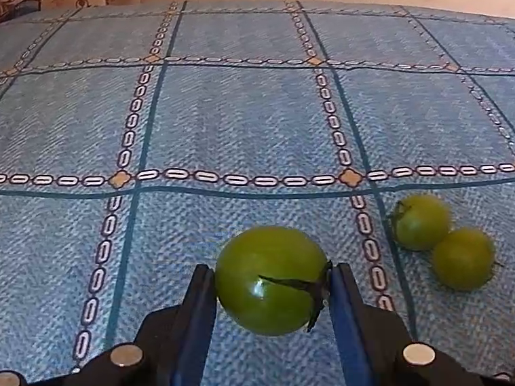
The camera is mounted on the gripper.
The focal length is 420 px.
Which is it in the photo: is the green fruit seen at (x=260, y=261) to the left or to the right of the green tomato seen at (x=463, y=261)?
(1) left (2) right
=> 1
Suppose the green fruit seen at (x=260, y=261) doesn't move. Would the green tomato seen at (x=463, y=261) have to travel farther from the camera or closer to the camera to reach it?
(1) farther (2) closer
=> 2
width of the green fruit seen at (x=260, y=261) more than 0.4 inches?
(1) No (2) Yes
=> 2
